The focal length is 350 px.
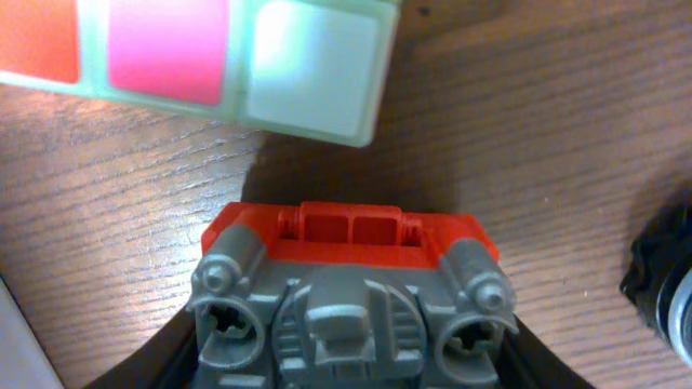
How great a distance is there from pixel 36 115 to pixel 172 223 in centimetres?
4.9

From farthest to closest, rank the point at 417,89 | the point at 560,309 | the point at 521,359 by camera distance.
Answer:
the point at 560,309, the point at 417,89, the point at 521,359

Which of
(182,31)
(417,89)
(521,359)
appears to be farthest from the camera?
(417,89)

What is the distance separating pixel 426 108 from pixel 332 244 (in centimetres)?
4.8

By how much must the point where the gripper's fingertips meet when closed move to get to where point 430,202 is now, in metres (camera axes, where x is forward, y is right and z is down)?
(0.014, 0.027, -0.032)

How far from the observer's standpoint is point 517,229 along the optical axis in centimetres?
11.1

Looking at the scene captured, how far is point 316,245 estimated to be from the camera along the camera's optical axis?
8.5 centimetres

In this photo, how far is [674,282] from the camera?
3.84 inches

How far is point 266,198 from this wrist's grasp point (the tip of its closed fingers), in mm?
43

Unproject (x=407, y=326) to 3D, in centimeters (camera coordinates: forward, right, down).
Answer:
(6.6, 1.2, 2.5)

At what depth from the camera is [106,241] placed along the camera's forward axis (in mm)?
113

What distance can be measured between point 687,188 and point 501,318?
0.090 metres

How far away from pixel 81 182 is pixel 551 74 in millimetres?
143

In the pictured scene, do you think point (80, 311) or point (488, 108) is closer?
point (488, 108)

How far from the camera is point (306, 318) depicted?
0.201ft

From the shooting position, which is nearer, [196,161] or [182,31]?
[182,31]

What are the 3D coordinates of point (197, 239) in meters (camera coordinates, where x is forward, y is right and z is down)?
(0.113, -0.047, 0.015)

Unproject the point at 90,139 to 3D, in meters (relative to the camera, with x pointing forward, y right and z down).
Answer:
(0.103, -0.075, -0.016)

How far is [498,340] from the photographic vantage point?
6.8 cm

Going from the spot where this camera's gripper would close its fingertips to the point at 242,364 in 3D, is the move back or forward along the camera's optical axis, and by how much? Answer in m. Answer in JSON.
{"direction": "back", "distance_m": 0.030}

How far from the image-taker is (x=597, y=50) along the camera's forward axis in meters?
0.095

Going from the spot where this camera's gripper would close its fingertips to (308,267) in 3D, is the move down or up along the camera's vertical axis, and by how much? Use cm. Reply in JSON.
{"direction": "up", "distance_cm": 1.9}

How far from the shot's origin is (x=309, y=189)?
0.108 m

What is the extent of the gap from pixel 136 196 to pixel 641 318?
6.81 inches

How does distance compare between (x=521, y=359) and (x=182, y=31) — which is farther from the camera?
(x=521, y=359)

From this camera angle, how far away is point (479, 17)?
9.3 cm

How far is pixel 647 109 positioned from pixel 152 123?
0.143 metres
